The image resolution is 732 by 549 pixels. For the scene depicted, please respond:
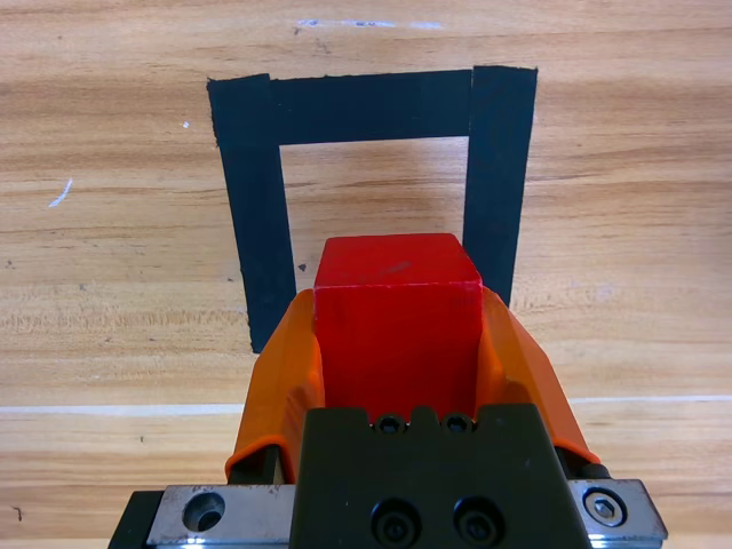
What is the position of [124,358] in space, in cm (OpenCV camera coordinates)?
(-10.1, 3.4, 18.7)

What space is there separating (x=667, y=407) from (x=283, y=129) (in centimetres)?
19.5

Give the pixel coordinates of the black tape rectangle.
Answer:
(261, 206)

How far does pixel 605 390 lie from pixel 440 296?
0.411ft

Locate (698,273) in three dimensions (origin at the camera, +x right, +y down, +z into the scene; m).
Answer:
(0.124, -0.002, 0.165)

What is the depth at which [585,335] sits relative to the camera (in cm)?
17.8

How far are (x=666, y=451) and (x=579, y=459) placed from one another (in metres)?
0.160

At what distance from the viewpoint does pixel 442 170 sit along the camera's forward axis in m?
0.151

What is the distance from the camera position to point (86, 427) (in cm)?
20.4

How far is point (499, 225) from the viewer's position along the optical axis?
15.9cm

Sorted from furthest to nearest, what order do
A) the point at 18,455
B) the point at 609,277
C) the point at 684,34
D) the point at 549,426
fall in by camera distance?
the point at 18,455
the point at 609,277
the point at 684,34
the point at 549,426

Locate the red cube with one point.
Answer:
(397, 321)

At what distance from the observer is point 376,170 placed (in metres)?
0.151

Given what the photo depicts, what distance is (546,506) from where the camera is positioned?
6.5 cm

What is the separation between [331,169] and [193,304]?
0.250ft

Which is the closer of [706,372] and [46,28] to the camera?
[46,28]

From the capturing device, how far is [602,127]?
144mm

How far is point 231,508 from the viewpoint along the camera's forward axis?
7.6cm

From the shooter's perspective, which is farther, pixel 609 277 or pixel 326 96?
pixel 609 277
